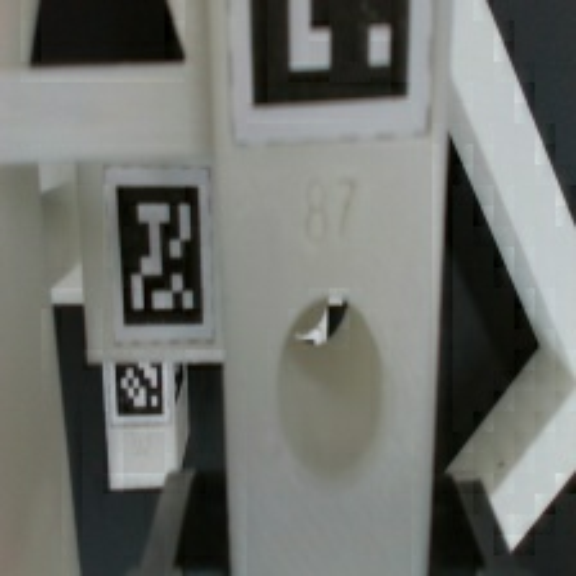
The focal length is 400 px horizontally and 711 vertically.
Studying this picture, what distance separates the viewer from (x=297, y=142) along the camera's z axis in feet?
0.171

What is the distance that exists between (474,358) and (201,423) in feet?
0.473

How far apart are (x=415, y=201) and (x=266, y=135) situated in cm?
2.0

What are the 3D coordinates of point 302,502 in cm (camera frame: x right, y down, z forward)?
(0.1, 1.8, 6.0)

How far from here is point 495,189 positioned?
17.4 cm

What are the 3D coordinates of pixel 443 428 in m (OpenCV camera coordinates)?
(0.081, 0.044, 0.218)

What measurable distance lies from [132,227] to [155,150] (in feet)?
0.210

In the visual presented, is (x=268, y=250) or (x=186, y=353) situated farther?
(x=186, y=353)

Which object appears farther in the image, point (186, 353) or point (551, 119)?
point (551, 119)

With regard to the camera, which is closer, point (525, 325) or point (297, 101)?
point (297, 101)

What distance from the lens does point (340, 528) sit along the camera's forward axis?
0.060 meters

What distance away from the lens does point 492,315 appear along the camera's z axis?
21.0 cm

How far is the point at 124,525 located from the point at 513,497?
0.655 feet

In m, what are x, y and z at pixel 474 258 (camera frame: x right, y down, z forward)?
(0.092, -0.007, 0.205)

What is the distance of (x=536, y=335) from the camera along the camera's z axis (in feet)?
0.690

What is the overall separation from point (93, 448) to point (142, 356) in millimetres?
120

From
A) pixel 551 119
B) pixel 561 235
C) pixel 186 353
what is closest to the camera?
pixel 186 353

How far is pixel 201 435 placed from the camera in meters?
0.216

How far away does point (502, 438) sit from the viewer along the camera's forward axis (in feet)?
0.677

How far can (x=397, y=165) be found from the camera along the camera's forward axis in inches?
2.06

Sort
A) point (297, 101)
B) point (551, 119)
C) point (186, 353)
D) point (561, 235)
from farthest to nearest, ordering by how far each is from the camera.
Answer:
point (551, 119) > point (561, 235) > point (186, 353) > point (297, 101)

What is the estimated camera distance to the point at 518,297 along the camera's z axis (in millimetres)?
208

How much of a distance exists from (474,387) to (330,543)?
0.179m
